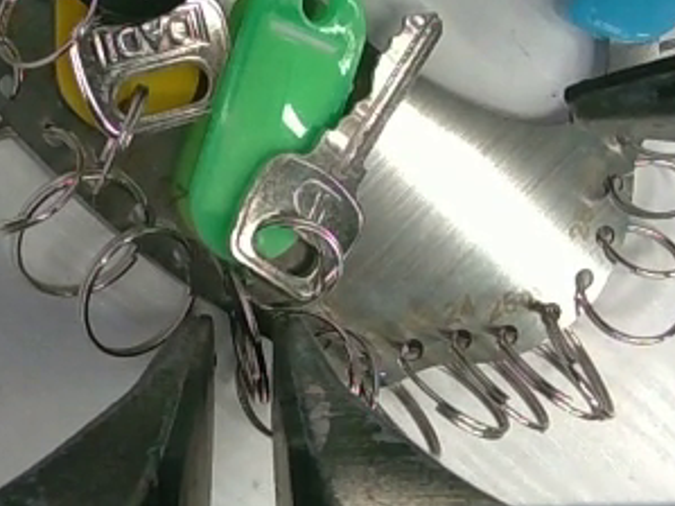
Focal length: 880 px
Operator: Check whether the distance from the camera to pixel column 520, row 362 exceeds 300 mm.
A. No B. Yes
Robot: A
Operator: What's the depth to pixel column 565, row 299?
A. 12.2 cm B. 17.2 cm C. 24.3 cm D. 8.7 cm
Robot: B
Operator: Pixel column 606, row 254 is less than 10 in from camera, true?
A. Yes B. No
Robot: A
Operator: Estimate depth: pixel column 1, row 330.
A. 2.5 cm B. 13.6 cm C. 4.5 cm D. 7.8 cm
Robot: B
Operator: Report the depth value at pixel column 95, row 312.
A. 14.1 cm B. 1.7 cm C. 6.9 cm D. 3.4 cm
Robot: A
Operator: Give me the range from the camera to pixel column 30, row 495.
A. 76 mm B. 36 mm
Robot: A
